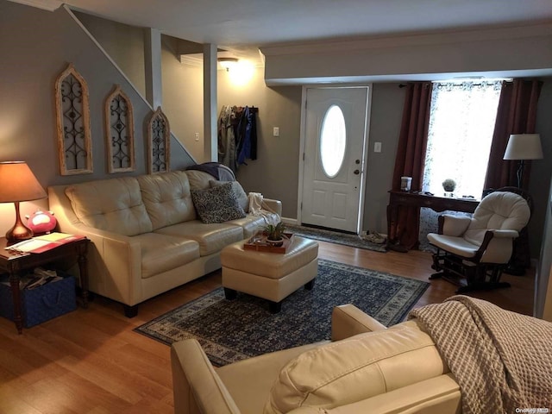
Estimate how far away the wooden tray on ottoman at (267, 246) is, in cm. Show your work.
Edges: (244, 243), (291, 243)
Real size ≈ 37.4 cm
Size in the image = 291 − 244 = 47 px
Focal length ≈ 400 px
Depth = focal length × real size / size in the image = 400 × 37.4 / 47 = 318.3 cm
